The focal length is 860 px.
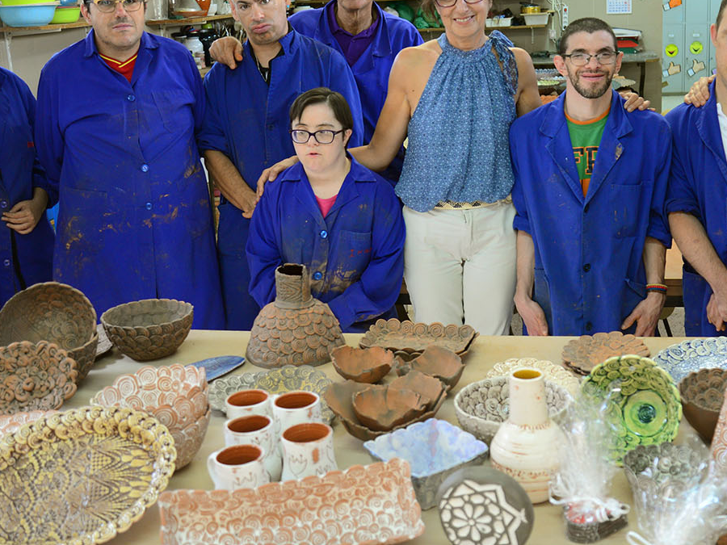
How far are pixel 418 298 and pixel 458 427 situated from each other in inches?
48.3

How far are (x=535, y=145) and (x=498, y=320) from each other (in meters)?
0.62

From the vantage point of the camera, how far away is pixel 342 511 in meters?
1.43

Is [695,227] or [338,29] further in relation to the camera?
[338,29]

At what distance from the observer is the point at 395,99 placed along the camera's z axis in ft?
9.42

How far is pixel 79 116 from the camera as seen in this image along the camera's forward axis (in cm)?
309

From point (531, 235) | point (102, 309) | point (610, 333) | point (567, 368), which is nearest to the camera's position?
point (567, 368)

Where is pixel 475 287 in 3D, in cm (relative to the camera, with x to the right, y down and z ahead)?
(37, 5, 285)

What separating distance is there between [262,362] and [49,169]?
158 centimetres

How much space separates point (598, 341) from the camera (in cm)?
199

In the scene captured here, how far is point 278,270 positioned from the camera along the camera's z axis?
2.08 meters

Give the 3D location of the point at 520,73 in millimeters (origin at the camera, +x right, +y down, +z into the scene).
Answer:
(531, -676, 2843)

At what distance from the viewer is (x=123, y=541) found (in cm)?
153

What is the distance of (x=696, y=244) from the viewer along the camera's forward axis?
248 cm

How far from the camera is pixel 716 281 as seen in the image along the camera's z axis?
2.44m

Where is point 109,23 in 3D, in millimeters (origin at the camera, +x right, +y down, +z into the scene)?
(-852, -849, 2991)

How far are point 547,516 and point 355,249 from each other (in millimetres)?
1365

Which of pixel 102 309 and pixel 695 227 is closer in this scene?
pixel 695 227

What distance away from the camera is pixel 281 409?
1.62m

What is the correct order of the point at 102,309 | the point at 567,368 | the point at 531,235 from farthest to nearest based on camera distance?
1. the point at 102,309
2. the point at 531,235
3. the point at 567,368

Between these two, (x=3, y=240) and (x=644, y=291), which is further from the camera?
(x=3, y=240)

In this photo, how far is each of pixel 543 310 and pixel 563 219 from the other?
320mm

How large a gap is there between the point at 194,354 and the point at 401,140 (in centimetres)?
112
